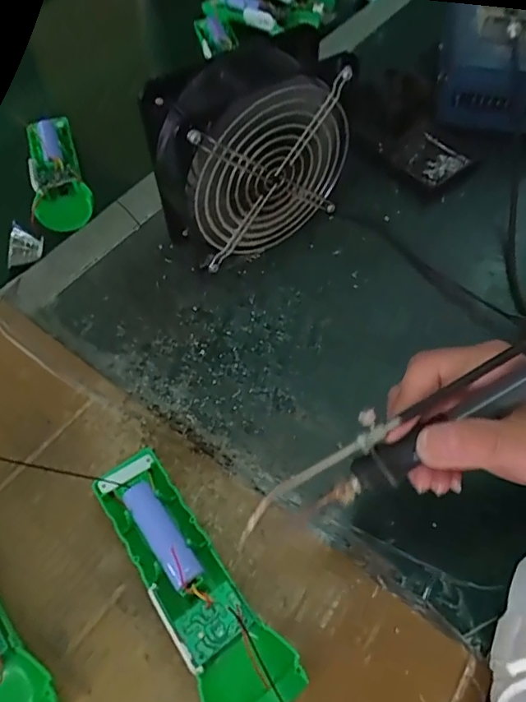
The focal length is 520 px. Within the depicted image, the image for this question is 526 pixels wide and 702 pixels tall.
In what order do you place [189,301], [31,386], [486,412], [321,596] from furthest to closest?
1. [189,301]
2. [31,386]
3. [321,596]
4. [486,412]

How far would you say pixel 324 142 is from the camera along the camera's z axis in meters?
0.363

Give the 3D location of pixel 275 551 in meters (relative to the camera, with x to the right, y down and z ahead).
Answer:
(0.008, 0.122, 0.317)

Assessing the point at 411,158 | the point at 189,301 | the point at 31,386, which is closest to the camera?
the point at 31,386

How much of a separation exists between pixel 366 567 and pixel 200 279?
0.796 ft

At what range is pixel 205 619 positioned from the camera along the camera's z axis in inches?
10.81

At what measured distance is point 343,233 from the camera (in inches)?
17.39

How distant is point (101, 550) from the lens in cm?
31.5

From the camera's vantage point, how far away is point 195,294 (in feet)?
1.354

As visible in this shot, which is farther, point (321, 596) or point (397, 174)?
point (397, 174)

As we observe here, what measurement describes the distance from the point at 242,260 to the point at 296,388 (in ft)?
0.391

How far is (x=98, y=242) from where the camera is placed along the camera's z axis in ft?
1.424

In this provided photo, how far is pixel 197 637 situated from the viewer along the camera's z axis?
0.270m

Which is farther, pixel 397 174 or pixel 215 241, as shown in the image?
pixel 397 174

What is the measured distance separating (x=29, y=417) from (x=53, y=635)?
140 millimetres

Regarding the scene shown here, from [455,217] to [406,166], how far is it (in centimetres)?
6.1

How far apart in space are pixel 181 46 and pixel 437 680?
733mm

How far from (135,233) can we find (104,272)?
0.141 feet

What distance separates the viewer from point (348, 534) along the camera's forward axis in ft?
1.068

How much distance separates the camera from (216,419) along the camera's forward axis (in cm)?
36.6

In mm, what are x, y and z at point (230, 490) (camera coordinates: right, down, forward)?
(-21, 90, 336)

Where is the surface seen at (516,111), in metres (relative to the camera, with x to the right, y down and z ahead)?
(0.194, -0.184, 0.400)
